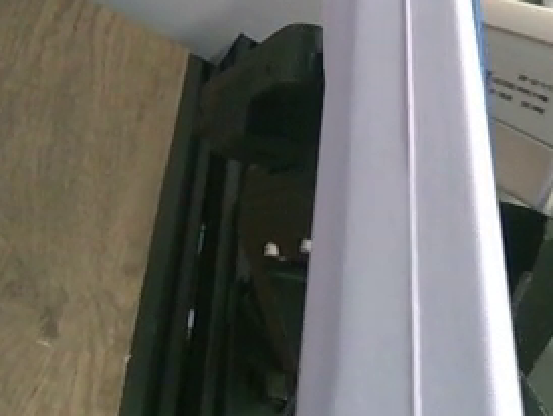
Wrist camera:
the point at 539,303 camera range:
18 cm.
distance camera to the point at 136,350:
47 cm.
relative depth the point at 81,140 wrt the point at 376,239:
49 cm.
